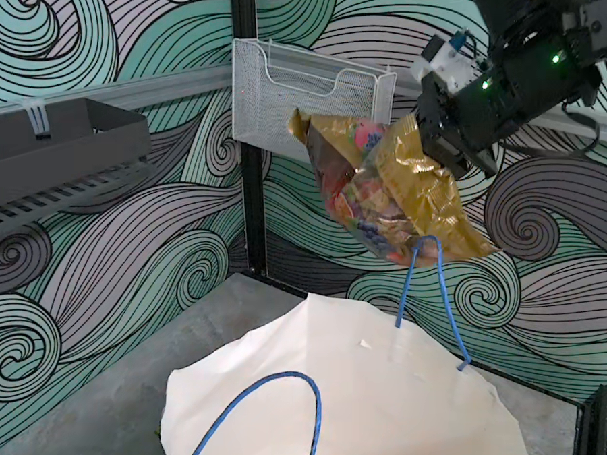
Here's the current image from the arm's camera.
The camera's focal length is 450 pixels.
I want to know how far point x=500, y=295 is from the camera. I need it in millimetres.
765 mm
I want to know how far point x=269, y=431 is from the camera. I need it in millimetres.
463 mm
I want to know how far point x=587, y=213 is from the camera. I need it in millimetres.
639 mm
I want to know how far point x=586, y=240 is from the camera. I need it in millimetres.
653 mm
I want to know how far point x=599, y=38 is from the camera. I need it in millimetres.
320 mm
